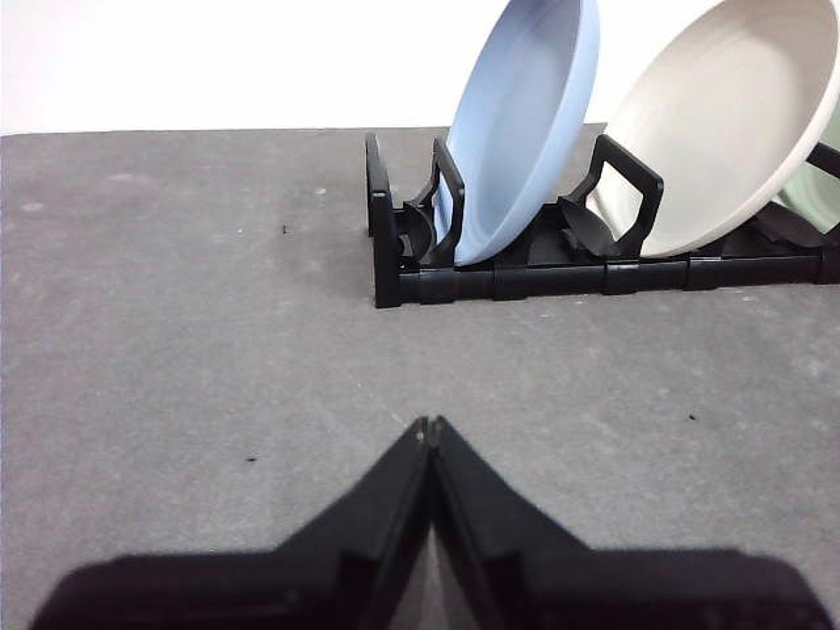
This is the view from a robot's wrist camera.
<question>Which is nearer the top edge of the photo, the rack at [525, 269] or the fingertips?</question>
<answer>the rack at [525, 269]</answer>
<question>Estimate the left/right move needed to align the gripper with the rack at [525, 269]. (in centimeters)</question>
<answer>right by 6.2 centimeters</answer>
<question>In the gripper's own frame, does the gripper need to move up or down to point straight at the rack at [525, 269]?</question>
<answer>down</answer>
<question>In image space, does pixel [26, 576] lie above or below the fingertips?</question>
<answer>below</answer>
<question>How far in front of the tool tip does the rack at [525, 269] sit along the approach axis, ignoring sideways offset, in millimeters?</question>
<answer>257 millimeters</answer>
